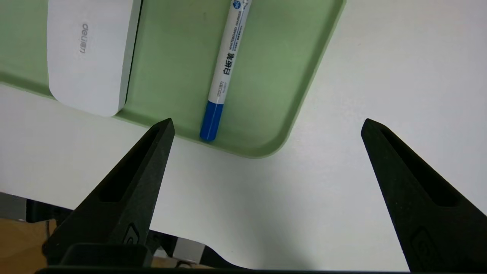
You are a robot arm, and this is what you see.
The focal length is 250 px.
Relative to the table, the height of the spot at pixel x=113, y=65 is 32 mm.
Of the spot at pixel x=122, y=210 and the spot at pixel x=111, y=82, the spot at pixel x=111, y=82 is lower.
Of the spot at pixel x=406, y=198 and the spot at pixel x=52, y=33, the spot at pixel x=406, y=198 is higher.
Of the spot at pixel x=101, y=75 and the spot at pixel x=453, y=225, the spot at pixel x=453, y=225 is higher.
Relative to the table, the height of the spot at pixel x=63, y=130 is 0 mm.
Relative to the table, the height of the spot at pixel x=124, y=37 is 32 mm.
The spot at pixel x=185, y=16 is 0 mm above the table.
